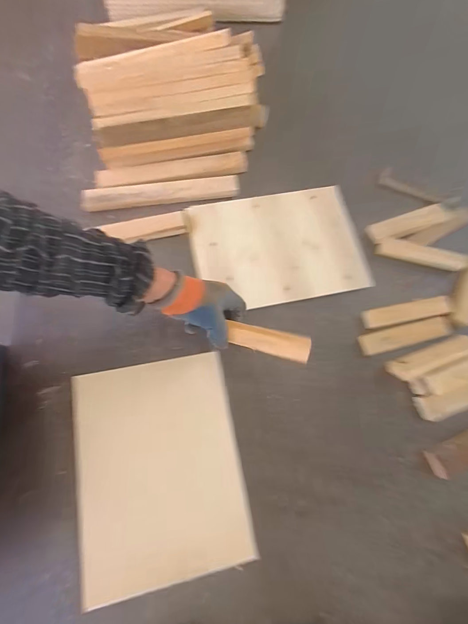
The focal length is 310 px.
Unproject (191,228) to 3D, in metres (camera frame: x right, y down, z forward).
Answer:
(-0.081, -0.160, 0.588)

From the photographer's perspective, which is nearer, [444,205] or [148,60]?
[148,60]

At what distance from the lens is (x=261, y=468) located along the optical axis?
0.482 m

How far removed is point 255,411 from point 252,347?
0.399ft

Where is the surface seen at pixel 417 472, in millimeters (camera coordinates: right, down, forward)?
(295, 258, 492)

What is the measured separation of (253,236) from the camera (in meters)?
0.588

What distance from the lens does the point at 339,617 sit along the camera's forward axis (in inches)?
16.66

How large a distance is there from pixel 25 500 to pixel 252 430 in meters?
0.355

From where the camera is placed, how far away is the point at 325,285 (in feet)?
1.871

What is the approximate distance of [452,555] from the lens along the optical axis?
0.451 m

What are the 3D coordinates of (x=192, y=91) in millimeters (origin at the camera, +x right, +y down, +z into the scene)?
(-78, -413, 574)

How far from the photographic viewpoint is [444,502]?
478 millimetres

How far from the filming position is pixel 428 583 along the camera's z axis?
1.449 feet

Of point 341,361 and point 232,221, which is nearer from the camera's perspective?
point 341,361

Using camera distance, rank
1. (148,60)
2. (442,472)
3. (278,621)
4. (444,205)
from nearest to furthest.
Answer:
(278,621) < (442,472) < (148,60) < (444,205)

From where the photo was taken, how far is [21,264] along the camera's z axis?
33.6 centimetres

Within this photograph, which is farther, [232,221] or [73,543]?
[232,221]

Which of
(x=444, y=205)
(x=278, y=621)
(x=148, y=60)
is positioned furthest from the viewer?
(x=444, y=205)

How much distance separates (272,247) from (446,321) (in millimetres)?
343

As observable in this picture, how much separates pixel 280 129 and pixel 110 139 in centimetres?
38.4

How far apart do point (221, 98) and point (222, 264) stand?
1.045ft

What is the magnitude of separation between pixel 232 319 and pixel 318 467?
0.896ft

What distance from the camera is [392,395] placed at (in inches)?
20.62
